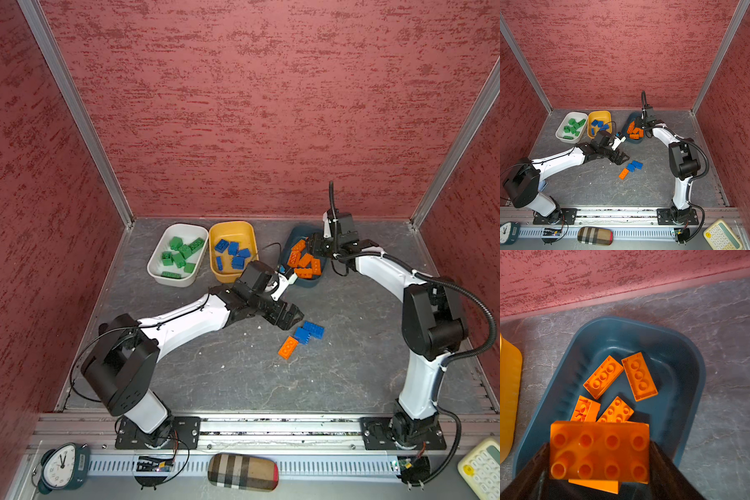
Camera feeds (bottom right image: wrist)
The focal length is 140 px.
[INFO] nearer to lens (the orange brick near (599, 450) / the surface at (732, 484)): The orange brick near (599, 450)
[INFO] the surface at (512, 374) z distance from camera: 9.1 inches
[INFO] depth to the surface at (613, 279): 10.7 inches
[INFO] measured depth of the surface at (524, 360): 10.6 inches
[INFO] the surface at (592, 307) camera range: 11.1 inches
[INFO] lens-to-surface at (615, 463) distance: 3.1 inches
